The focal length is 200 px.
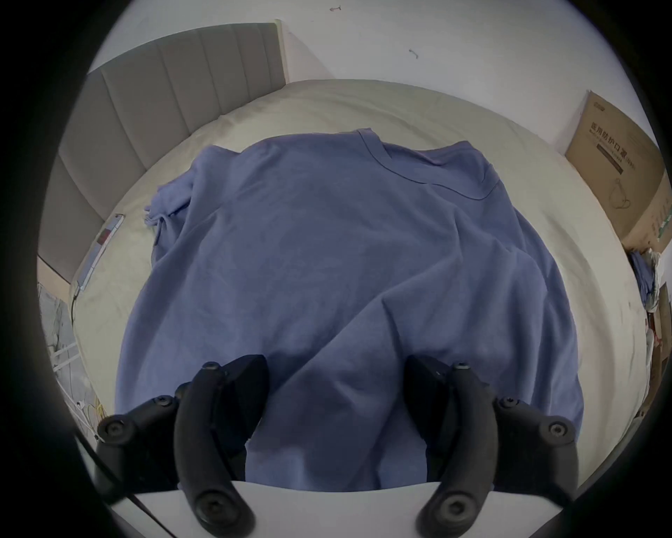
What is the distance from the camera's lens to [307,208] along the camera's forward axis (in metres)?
0.190

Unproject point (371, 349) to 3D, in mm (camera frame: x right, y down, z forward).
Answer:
(24, 54, 127)

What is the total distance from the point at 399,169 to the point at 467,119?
358 millimetres

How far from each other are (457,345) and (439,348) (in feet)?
0.055

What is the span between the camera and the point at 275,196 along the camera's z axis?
199 millimetres

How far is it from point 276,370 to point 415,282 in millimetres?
124

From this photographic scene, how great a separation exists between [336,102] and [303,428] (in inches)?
21.44

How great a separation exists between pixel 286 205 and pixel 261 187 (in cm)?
4.8

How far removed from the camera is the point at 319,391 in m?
0.116

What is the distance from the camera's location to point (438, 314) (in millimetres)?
140

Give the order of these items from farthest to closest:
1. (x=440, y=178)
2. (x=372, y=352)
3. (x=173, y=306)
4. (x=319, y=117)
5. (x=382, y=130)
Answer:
(x=319, y=117) → (x=382, y=130) → (x=440, y=178) → (x=173, y=306) → (x=372, y=352)

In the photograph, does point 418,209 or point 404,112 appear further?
point 404,112

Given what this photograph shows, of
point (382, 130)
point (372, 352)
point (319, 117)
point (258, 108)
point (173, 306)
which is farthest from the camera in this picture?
point (258, 108)

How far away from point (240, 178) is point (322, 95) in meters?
0.406

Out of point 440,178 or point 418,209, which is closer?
point 418,209

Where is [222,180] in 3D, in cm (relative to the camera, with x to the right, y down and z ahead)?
(-15.1, -11.8, 21.8)

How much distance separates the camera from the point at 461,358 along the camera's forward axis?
0.122 m

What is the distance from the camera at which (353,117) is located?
28.1 centimetres

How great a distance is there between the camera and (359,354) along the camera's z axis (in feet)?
0.410

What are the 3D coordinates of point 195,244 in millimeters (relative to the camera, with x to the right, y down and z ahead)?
(-151, -27, 178)

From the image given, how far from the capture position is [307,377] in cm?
12.0

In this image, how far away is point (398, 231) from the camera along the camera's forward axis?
0.176 m
